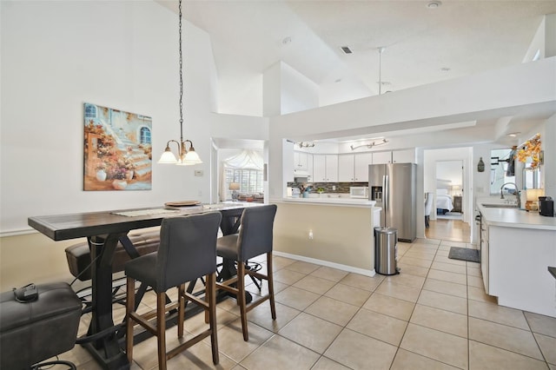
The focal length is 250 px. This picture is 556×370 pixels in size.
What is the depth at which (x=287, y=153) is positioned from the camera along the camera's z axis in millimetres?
4434

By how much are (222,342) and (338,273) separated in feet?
6.66

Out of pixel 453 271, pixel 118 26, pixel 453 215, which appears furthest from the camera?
pixel 453 215

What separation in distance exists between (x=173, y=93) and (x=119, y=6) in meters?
1.11

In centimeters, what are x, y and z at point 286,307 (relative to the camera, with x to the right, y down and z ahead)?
(8, 126, 254)

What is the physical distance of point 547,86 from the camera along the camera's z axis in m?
2.42

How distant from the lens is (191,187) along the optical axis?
3811mm

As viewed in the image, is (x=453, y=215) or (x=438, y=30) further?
(x=453, y=215)

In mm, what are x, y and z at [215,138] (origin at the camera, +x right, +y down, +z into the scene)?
(-1038, -777, 4129)

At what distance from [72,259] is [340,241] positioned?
3.18m

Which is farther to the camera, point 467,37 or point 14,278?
point 467,37

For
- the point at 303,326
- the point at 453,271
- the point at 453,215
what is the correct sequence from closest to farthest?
the point at 303,326
the point at 453,271
the point at 453,215

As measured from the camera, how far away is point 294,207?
13.9ft

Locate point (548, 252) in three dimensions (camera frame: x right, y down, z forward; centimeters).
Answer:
(254, 63, 232)

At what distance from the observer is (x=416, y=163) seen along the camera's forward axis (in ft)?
18.8

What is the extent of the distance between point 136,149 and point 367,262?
11.3ft

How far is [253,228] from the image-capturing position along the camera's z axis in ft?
7.14

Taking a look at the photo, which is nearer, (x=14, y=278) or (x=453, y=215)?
(x=14, y=278)

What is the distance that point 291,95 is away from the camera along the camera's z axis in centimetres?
470

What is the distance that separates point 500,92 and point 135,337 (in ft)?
13.6

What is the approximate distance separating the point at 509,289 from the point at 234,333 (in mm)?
2729

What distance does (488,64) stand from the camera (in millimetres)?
3822

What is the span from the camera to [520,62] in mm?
3625
